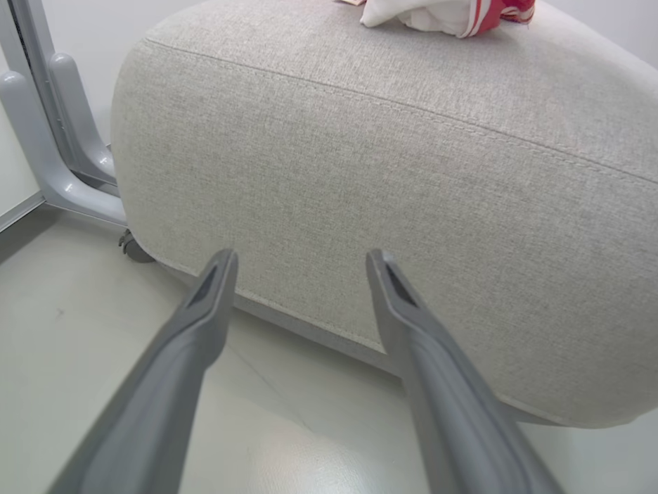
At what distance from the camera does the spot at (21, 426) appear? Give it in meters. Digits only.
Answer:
0.33
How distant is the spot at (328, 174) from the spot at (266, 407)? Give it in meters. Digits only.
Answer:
0.29
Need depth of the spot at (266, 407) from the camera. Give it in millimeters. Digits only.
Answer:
397
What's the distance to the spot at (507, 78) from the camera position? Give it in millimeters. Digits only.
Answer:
232
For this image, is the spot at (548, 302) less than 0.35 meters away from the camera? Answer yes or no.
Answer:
Yes.
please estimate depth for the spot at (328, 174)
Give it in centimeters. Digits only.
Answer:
24
